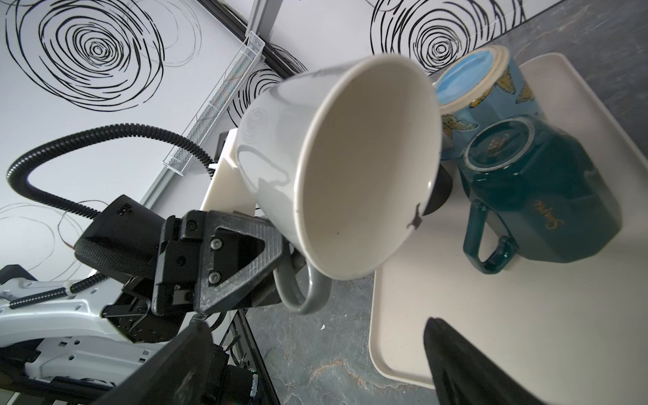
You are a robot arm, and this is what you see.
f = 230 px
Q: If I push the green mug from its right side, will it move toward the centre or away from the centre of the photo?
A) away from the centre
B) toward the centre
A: B
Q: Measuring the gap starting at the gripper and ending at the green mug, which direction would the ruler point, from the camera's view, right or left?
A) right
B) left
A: A
